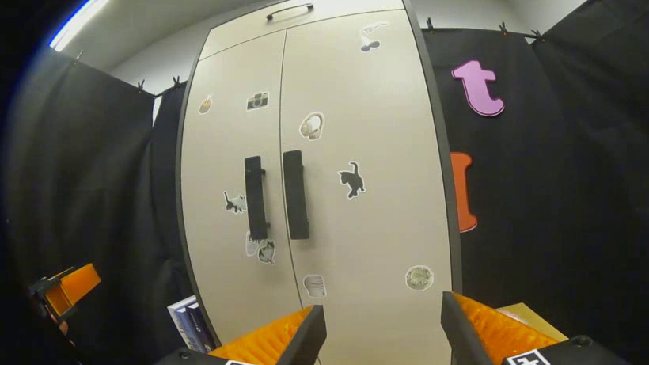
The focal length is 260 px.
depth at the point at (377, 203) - 370 mm
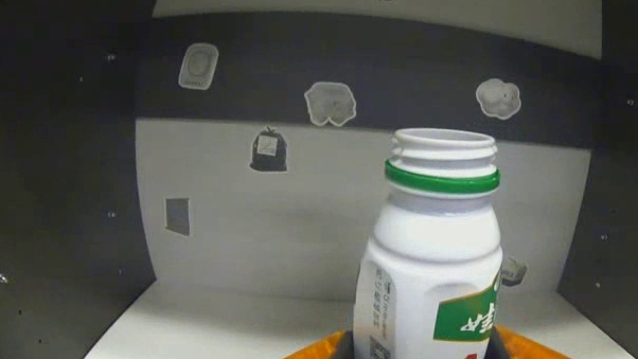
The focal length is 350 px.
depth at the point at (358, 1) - 266 mm
